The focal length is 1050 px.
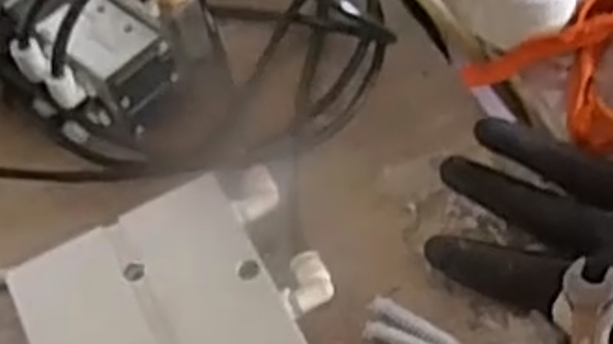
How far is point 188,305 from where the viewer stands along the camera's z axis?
1.454ft

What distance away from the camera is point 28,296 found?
45.8cm

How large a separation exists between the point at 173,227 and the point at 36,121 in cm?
12.8

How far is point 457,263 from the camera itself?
0.465 m

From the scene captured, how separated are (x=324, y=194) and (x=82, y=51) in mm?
132

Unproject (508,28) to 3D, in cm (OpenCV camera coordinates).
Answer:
(10.2, -7.3, 52.5)

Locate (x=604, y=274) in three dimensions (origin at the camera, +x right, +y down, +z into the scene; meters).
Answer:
(0.128, 0.044, 0.442)

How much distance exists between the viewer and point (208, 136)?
1.860 feet

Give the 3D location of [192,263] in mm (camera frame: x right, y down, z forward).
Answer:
(-47, 38, 453)

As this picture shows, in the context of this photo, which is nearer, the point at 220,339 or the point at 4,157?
the point at 220,339

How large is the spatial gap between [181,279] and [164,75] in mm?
129

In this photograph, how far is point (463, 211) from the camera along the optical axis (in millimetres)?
503

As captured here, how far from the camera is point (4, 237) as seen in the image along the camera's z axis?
1.801 ft

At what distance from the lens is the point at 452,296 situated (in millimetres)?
482

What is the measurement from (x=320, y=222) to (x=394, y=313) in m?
0.059

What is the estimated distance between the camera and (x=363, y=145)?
1.723ft

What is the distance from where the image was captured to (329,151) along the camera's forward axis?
523 millimetres

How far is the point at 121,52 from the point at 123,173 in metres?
0.074

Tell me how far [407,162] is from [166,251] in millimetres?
130
